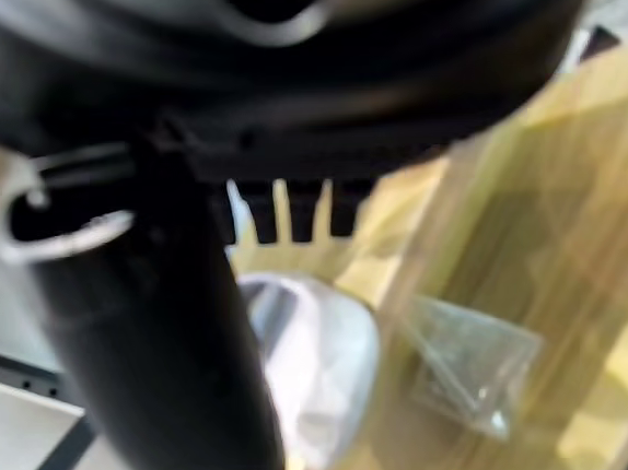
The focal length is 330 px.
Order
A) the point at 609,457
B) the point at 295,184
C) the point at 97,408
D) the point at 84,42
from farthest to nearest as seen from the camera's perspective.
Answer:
the point at 609,457 > the point at 295,184 > the point at 97,408 > the point at 84,42

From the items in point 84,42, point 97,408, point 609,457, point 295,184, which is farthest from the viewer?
point 609,457

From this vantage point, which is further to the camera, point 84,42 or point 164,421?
point 164,421

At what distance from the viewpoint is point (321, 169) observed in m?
0.07

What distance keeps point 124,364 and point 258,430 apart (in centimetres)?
3.9

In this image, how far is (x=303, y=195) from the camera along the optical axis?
0.399ft

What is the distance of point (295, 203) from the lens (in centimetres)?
12.7

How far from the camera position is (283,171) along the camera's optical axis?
6.9 cm

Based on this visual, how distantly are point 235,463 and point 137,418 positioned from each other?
1.08 inches

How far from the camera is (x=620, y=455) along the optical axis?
0.17 metres

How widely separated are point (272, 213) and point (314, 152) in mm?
74

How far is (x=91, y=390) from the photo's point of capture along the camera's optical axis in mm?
57

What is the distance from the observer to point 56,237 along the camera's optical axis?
0.165 ft

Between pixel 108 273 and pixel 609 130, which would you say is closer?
pixel 108 273

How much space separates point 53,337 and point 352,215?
0.10m

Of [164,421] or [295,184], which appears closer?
[164,421]

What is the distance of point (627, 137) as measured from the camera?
7.44 inches

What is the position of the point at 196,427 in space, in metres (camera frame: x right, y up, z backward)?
(-0.024, -0.039, -0.066)

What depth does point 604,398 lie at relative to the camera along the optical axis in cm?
17.7

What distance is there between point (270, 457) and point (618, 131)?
24.0 cm

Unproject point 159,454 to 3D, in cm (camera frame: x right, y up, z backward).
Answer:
(-3.2, -4.5, -6.6)

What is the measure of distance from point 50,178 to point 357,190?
88 millimetres

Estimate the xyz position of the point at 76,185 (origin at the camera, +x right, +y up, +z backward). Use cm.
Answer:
(-3.8, 0.8, -5.1)
